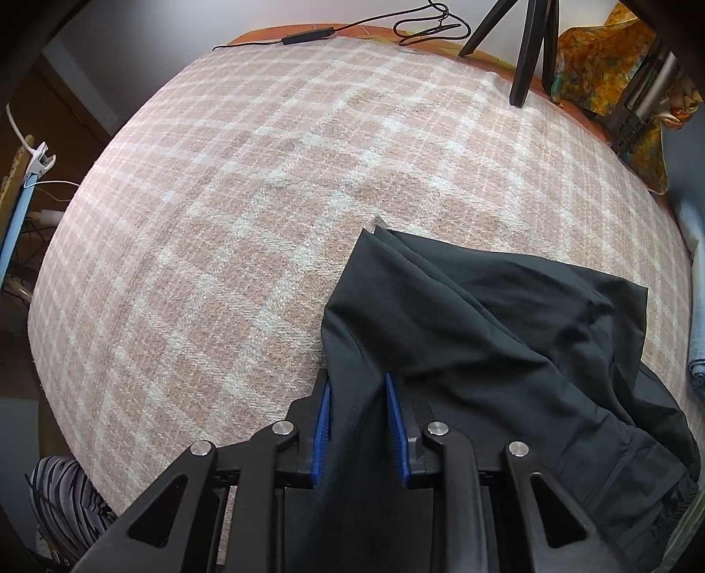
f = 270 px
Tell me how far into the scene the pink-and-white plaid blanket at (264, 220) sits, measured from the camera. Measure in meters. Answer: 0.158
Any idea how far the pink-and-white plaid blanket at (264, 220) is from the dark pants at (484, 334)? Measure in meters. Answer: 0.141
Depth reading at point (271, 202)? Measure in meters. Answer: 0.161
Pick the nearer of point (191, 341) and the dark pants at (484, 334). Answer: dark pants at (484, 334)
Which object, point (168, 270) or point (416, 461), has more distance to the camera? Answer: point (168, 270)
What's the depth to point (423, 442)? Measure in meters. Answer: 0.068
